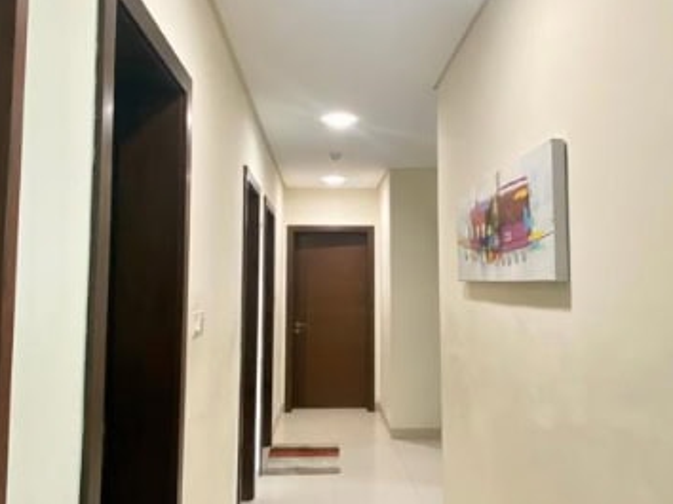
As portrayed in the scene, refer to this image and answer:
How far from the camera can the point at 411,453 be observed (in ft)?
17.5

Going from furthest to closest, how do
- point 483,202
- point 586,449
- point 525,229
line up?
point 483,202
point 525,229
point 586,449

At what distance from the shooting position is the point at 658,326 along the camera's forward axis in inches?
47.2

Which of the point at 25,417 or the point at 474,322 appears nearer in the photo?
the point at 25,417

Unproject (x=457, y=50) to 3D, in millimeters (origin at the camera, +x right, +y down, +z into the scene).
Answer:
(574, -956, 2941)

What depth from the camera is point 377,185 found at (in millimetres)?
6862

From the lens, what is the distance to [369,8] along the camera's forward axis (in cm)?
251

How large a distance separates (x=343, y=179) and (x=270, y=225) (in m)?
1.59

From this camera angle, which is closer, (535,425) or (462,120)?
(535,425)

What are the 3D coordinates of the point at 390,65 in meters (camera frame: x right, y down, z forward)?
(0.28, -0.95, 3.17)

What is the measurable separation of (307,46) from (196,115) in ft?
3.06

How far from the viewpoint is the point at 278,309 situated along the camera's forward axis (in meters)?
6.27

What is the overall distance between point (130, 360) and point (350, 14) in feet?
5.23

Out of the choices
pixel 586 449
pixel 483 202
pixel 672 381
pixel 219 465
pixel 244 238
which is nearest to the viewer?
pixel 672 381

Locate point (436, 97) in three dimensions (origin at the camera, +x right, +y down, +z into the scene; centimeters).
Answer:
(59, -91, 366)

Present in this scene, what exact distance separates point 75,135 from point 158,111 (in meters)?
0.83

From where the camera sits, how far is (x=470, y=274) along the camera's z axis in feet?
8.61

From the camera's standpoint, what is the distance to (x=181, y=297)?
1.95m

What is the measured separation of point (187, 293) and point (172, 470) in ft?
1.72

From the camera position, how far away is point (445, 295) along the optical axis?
3.31m

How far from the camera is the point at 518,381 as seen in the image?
6.82 feet

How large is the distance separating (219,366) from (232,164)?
3.23 ft

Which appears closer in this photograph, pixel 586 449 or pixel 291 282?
pixel 586 449
